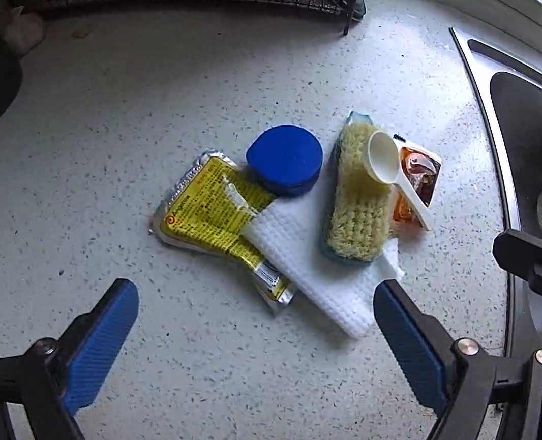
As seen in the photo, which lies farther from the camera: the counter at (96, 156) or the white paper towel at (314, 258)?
The counter.
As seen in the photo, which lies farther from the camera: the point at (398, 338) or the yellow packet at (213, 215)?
The yellow packet at (213, 215).
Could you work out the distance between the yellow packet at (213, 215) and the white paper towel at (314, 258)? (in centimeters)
6.8 cm.
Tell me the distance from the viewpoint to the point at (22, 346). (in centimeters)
16.0 cm.
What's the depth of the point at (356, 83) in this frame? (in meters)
0.237 m.
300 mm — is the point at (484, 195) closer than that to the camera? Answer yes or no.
Yes.
